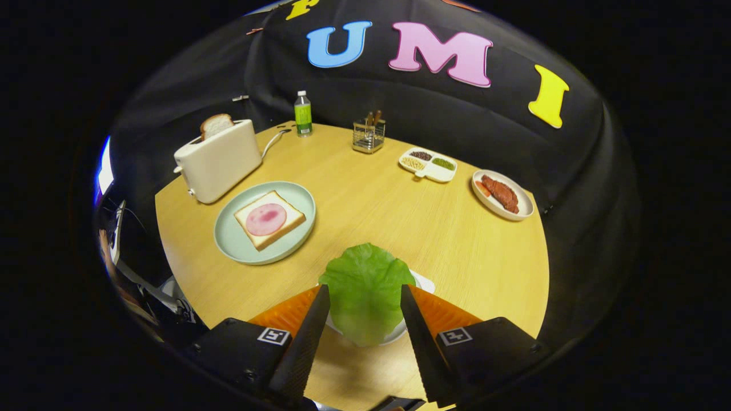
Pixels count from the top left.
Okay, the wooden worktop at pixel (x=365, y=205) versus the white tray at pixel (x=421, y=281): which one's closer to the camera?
white tray
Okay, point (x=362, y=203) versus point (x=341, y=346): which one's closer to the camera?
point (x=341, y=346)
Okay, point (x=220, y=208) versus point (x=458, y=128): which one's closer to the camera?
point (x=220, y=208)
